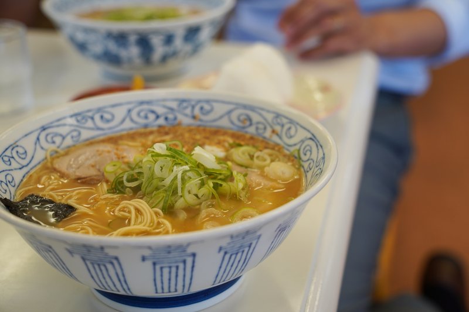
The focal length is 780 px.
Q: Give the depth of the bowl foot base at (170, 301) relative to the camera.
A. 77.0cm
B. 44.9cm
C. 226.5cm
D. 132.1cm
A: B.
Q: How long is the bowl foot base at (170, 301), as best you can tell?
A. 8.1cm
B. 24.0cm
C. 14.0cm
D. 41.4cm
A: A.
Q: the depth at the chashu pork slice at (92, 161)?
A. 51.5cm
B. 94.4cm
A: A.
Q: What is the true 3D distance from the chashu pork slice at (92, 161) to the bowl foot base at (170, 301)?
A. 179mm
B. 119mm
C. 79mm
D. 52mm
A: B.
